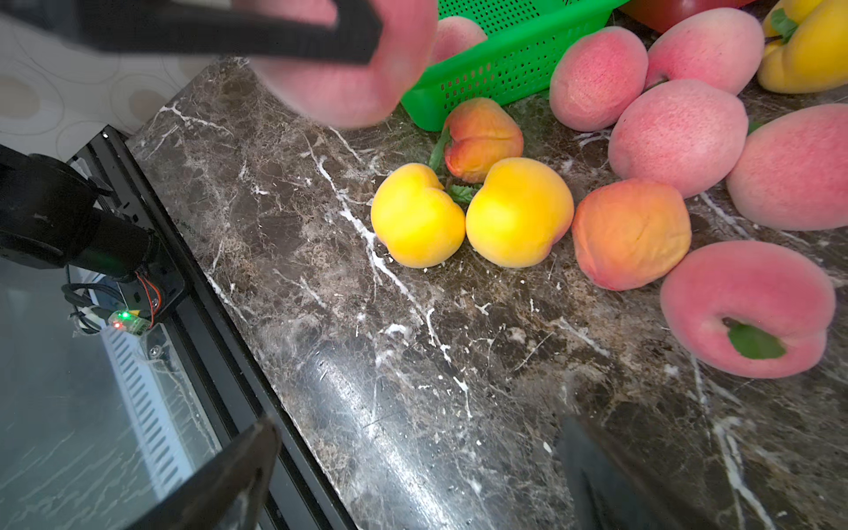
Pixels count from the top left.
Using top-left origin pixel coordinates, which of the leaf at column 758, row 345 or the yellow peach at column 631, row 234 has the maximum vertical coordinate?
the leaf
Gripper yanks the yellow peach at column 631, row 234 sideways, camera view: which way does it go, right or left?
left
With a dark bar growing down from the image's top, would the yellow peach at column 631, row 234 stay uncovered longer than the leaf?
no
Would the leaf be in the half of this photo touching the neighbouring image if the neighbour went on the right?
yes
